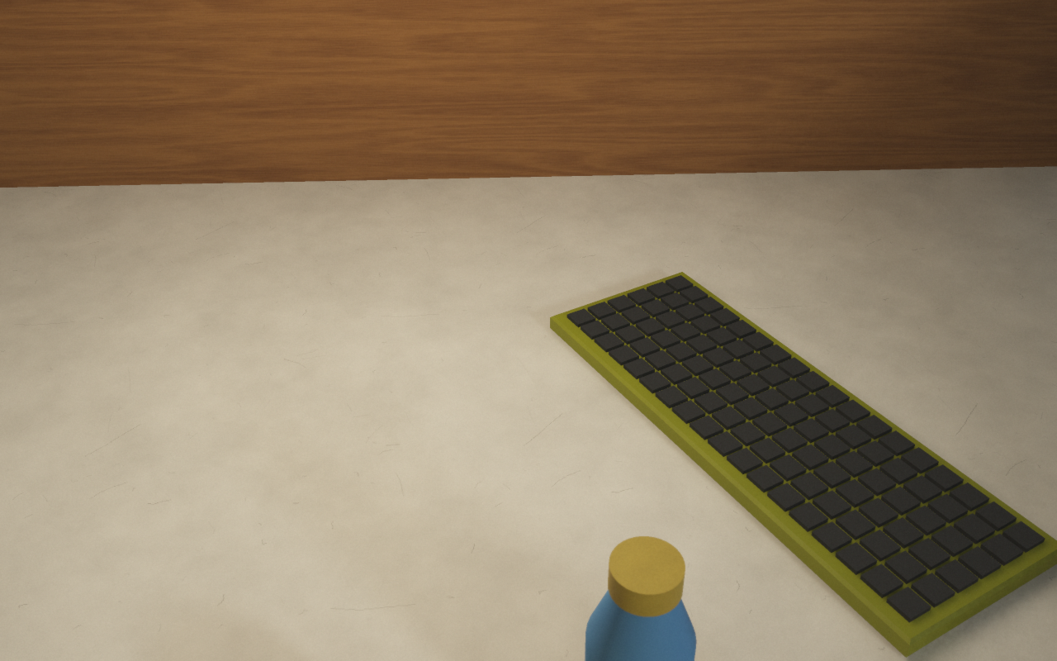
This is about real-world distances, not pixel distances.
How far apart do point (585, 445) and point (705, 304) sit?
0.585 feet

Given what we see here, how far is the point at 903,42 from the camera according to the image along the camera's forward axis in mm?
927

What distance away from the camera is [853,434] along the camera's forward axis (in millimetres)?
641

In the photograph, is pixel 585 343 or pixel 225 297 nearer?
pixel 585 343

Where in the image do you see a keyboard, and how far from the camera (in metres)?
(811,461), 0.620 metres

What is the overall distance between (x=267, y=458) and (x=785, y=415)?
1.139 feet

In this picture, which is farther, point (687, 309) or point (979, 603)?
point (687, 309)

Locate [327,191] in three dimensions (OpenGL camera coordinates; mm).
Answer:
(-200, 138, -974)

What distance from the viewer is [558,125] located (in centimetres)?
96.5

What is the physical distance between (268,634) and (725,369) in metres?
0.35

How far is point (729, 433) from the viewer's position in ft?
2.11

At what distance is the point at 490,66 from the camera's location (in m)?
0.93

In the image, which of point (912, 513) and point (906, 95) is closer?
point (912, 513)

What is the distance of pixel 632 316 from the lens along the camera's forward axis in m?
0.76

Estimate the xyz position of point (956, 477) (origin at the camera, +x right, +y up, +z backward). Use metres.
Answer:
(0.265, -0.091, -0.607)

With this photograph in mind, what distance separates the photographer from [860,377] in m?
0.72

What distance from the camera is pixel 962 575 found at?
0.54 metres

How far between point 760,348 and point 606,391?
11.9 cm
